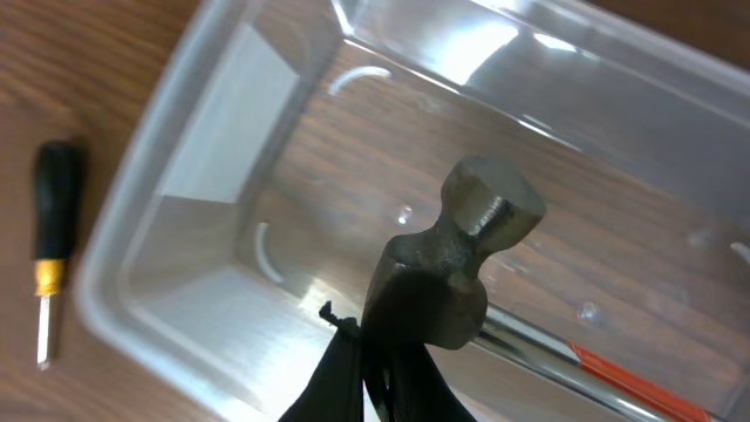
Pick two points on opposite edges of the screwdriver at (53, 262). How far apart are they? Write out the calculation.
Physical size ~ 15.2 cm
Endpoints: (47, 367), (60, 142)
Apparent size = sqrt((60 - 47)**2 + (367 - 142)**2) = 225 px
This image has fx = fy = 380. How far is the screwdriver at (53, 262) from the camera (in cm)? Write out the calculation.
Distance = focal length * physical size / apparent size = 380 * 15.2 / 225 = 25.7 cm
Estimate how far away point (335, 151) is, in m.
0.229
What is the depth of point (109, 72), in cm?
25.0
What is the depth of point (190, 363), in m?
0.240
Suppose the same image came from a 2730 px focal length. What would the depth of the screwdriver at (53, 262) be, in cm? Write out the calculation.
Distance = focal length * physical size / apparent size = 2730 * 15.2 / 225 = 184.4 cm
